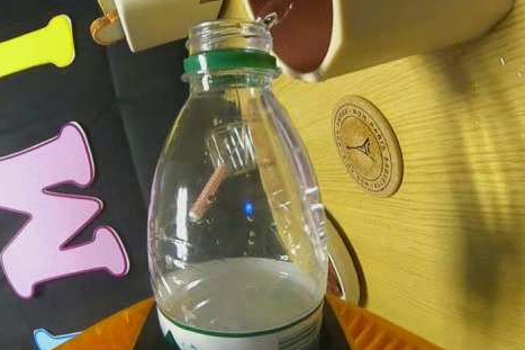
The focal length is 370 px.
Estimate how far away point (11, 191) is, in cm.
66.7
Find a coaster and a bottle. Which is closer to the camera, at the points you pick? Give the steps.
Coaster: at (364, 135), depth: about 29.7 cm
Bottle: at (234, 212), depth: about 10.1 cm
Depths: 10.1 < 29.7
Closer to the camera: bottle
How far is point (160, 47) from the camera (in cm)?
76.7
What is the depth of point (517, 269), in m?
0.17
